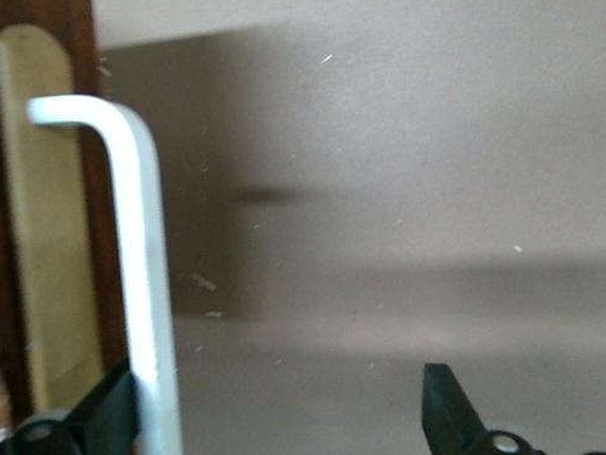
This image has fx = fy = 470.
Seen from the camera, the spot at [306, 245] lies at a depth of 27.5 centimeters.
A string stretched from the spot at [31, 316] to the handle bar near [140, 293] would measure 3.5 centimeters.
Of the spot at [340, 414] and the handle bar near [140, 293], the one nearer the lens is the handle bar near [140, 293].
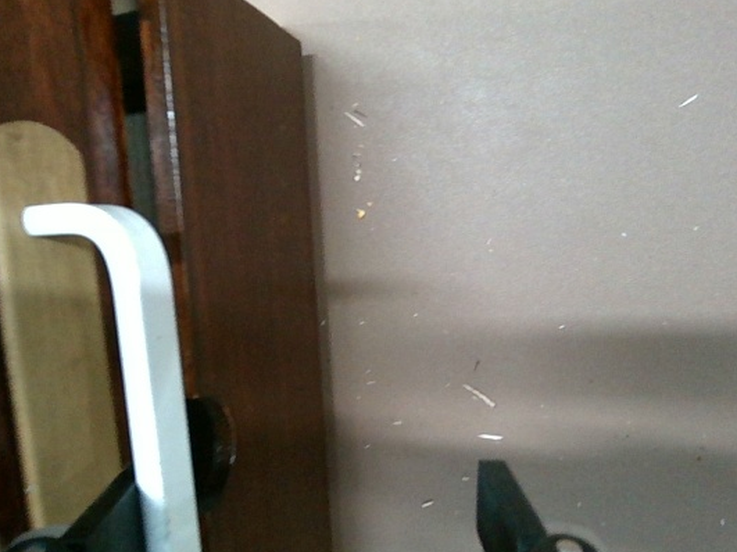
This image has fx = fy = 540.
Seen from the camera, the handle near [153, 377] lies at a depth of 12.4 centimeters.
A string stretched from the spot at [195, 101] to the handle near [153, 377] would measure 9.6 centimeters.
Of the spot at [700, 115] and the spot at [100, 416], the one nearer the lens is the spot at [100, 416].
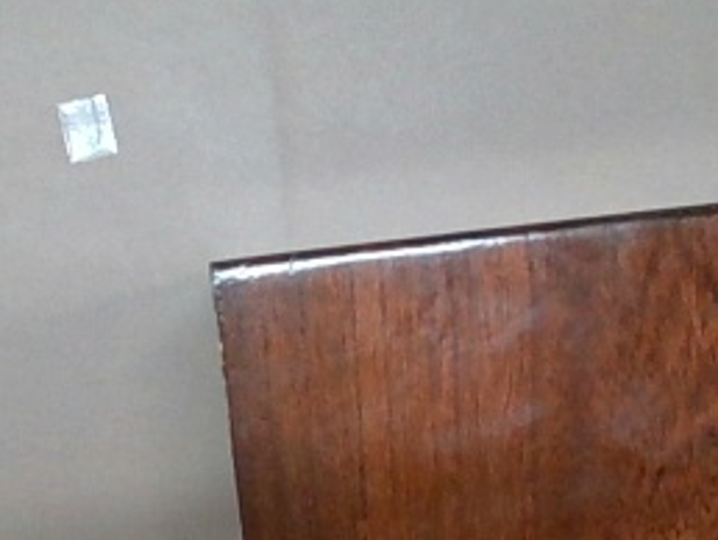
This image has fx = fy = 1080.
Seen from the camera, the spot at [574, 510] lies at a depth of 33.9 centimeters.
A string stretched from the spot at [574, 510] to the spot at [641, 235] would measure 8.7 centimeters.
Of the spot at [313, 76] and the spot at [552, 452], the one nearer the lens is the spot at [552, 452].
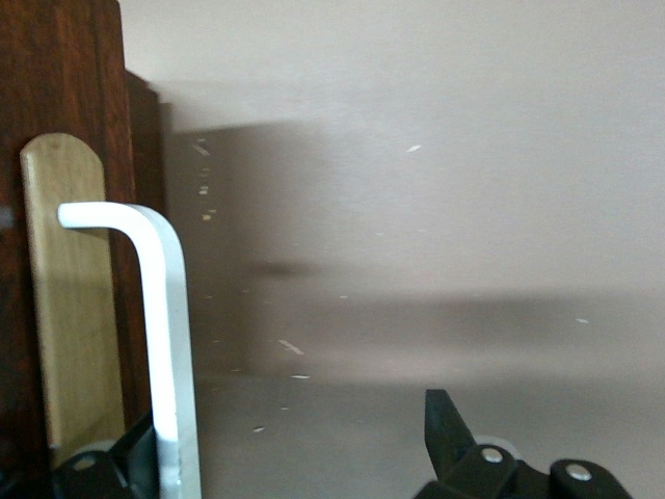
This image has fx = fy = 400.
Seen from the camera, the handle bar near [171, 353] lies at a depth of 11.6 centimeters.
A string stretched from the handle bar near [171, 353] to the spot at [630, 24] would measure 28.2 centimeters.
